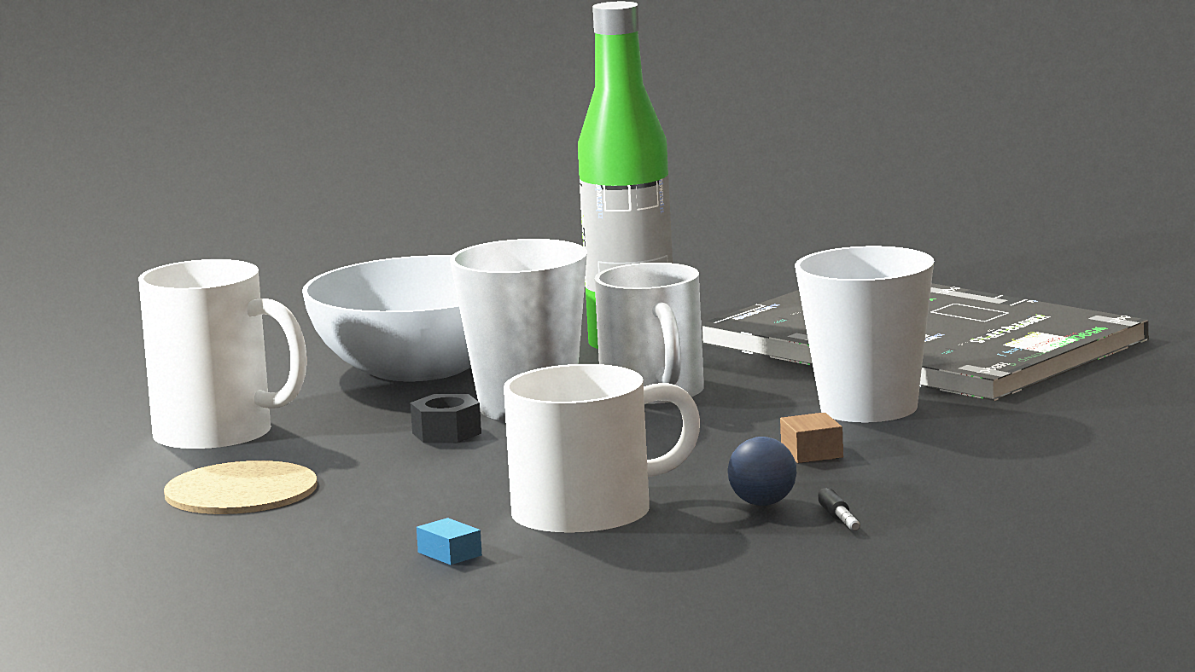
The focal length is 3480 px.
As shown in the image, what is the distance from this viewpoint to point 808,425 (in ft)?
6.867

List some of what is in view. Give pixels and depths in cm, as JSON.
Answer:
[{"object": "coaster", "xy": [240, 487], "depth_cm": 208.5}, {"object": "mug", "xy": [212, 353], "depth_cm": 216.5}]

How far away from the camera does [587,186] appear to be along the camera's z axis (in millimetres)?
2328

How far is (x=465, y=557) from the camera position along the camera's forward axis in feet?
6.380

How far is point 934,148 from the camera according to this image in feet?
9.531

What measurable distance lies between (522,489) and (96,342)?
1.810ft

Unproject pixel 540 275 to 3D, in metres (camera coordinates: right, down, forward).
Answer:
(-0.035, -0.037, 2.166)

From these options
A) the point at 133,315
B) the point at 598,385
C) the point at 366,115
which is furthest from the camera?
the point at 366,115

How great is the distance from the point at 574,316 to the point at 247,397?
0.211 metres

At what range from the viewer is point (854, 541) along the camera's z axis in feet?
6.369

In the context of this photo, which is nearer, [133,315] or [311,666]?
[311,666]

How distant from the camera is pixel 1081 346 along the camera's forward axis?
7.388 feet

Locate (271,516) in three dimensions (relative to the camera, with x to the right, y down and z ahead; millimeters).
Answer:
(-191, 106, 2040)

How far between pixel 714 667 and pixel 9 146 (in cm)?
150.8

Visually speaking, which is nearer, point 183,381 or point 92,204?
point 183,381

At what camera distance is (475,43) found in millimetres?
3486

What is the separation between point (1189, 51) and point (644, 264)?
1137mm

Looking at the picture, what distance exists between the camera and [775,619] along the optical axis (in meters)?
1.827
